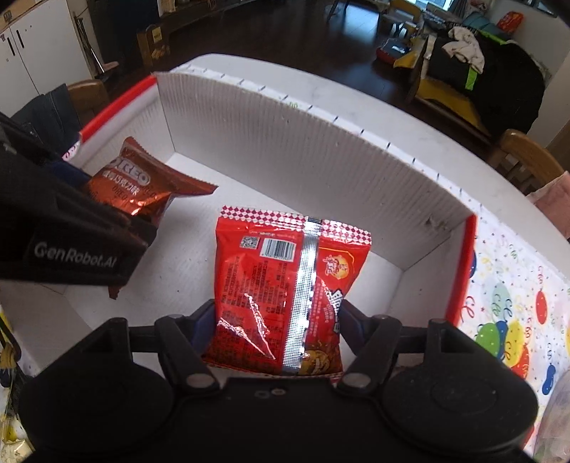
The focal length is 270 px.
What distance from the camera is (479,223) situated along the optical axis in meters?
0.270

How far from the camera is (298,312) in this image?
0.429 feet

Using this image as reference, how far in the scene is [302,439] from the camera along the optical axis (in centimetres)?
4.0

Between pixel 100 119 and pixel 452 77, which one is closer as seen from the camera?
pixel 100 119

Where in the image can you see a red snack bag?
[285,285]

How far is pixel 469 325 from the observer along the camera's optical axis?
0.215m

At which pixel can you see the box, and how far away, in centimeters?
(285,142), 19.4 centimeters

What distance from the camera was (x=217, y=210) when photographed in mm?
247

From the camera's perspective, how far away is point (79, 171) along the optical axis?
0.413ft

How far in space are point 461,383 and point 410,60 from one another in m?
1.953

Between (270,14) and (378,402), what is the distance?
11.246 feet

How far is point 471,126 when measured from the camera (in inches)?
52.43

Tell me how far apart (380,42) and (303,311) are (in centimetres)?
313.3

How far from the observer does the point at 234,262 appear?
14.2cm

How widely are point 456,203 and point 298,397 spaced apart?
0.160m

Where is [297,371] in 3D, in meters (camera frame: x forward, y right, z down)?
(0.123, 0.009, 0.065)

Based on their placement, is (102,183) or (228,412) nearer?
(228,412)

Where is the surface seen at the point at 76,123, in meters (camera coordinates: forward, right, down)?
(0.359, -0.392, -0.229)

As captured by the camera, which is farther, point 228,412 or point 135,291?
point 135,291
